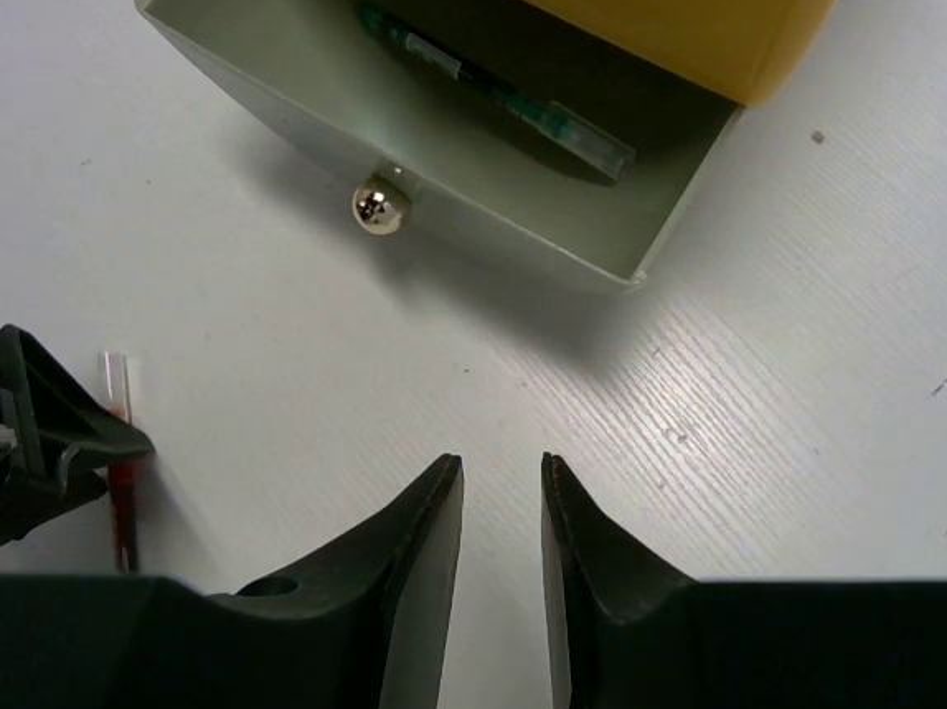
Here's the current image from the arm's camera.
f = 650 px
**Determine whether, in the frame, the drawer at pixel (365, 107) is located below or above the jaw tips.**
above

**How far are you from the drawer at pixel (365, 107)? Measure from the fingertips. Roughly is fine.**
approx. 243 mm

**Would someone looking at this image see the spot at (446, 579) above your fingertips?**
no

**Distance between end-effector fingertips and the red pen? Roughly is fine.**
approx. 266 mm

